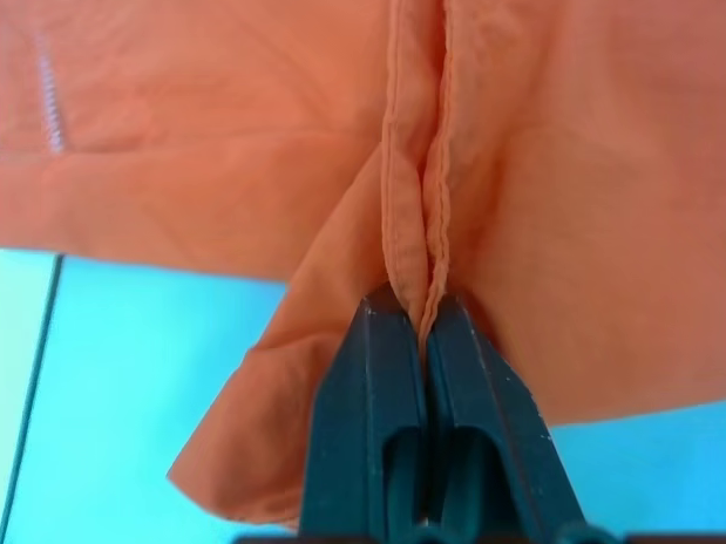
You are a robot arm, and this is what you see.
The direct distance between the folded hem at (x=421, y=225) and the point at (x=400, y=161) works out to 1.2 cm.
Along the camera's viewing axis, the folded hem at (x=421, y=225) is 8.0 cm out.
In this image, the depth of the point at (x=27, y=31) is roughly 14.5 cm.
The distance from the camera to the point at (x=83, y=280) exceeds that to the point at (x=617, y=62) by 4.5 cm.
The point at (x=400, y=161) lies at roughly 8.0 cm from the camera.
